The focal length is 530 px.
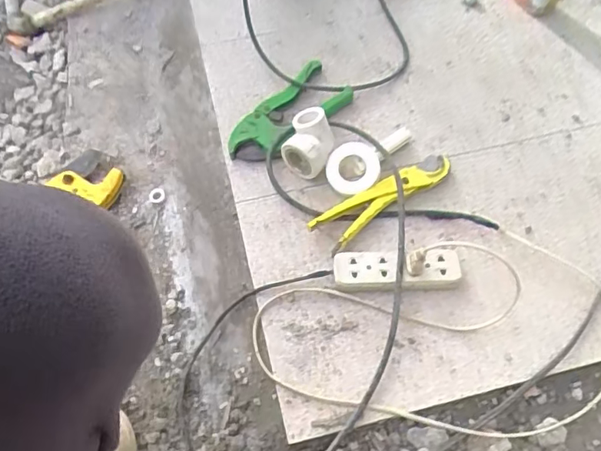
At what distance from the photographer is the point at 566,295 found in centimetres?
60.8

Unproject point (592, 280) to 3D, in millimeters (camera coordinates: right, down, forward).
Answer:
(337, 63, 617)

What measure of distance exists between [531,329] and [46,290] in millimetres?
532

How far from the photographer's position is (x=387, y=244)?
0.634 meters

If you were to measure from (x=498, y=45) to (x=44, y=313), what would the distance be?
756mm

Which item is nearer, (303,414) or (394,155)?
(303,414)

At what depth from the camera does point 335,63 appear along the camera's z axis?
0.813 meters

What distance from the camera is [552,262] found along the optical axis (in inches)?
24.80

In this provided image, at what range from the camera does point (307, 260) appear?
25.30 inches

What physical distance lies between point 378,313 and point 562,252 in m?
0.238

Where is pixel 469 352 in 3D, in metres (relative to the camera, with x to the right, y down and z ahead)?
(0.185, 0.138, 0.585)

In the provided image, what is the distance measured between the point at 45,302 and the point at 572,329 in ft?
1.842

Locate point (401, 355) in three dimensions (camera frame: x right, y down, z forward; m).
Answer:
(0.111, 0.143, 0.585)

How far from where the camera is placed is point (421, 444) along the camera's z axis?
55.7 cm

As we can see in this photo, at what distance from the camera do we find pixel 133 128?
771 millimetres

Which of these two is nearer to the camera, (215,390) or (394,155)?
(215,390)

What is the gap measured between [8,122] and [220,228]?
1.271ft

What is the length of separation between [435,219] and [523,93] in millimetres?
241

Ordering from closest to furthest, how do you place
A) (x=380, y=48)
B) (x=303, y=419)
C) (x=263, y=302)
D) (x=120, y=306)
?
1. (x=120, y=306)
2. (x=303, y=419)
3. (x=263, y=302)
4. (x=380, y=48)

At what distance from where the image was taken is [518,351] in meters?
0.584

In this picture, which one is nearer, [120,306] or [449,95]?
[120,306]

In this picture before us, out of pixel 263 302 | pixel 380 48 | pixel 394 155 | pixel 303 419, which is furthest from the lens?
pixel 380 48

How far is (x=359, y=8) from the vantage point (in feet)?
2.638
